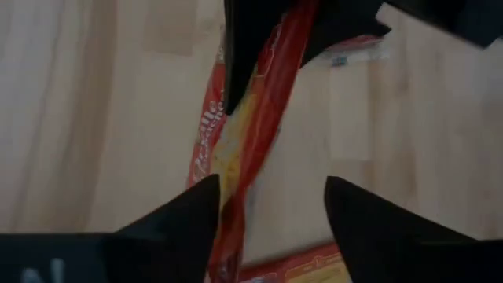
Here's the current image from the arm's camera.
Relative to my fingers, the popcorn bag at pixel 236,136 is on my left.
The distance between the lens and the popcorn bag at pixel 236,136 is 105 millimeters.
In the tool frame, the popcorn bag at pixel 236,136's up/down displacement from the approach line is 22 millimeters up.
